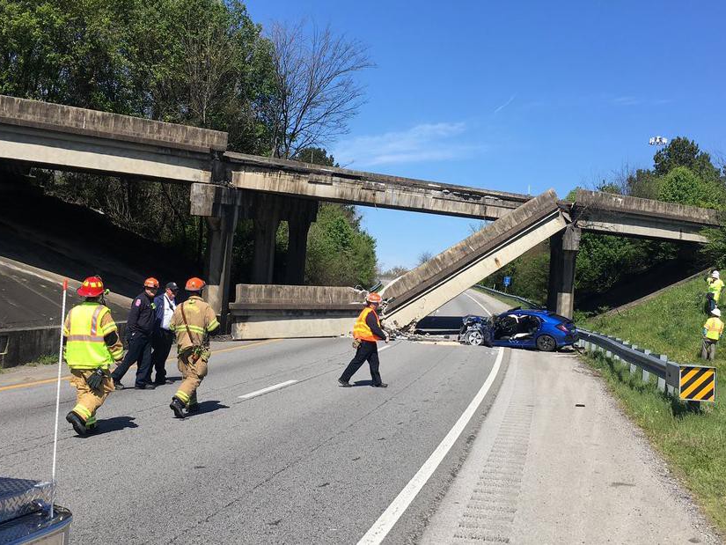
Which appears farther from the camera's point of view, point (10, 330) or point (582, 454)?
point (10, 330)

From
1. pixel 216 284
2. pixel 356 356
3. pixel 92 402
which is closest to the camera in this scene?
pixel 92 402

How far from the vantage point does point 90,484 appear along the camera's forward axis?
244 inches

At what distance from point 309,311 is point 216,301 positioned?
448cm

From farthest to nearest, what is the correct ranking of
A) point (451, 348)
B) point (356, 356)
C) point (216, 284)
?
point (216, 284) → point (451, 348) → point (356, 356)

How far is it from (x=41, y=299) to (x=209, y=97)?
22.7 m

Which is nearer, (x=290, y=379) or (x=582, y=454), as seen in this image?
(x=582, y=454)

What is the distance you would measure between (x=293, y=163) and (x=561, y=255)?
1365 centimetres

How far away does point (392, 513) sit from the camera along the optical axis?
5687 millimetres

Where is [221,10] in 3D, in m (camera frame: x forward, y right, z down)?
(43.16, -8.84, -16.41)

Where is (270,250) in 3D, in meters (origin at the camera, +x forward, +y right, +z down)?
(33.72, -4.52, -1.08)

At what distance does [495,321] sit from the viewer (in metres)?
23.9

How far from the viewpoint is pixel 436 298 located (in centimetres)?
2661

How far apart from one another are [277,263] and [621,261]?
22.4 m

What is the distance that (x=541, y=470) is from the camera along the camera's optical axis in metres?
7.25

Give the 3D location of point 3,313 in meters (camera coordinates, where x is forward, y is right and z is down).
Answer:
(19.15, -9.77, 1.13)

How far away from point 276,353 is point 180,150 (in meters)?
10.6

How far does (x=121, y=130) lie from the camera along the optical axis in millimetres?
24997

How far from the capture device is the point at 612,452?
8.26m

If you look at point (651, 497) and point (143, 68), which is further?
point (143, 68)

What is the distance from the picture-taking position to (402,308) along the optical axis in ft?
85.5

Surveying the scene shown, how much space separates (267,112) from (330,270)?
11552mm

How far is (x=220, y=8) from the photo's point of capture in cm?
4326
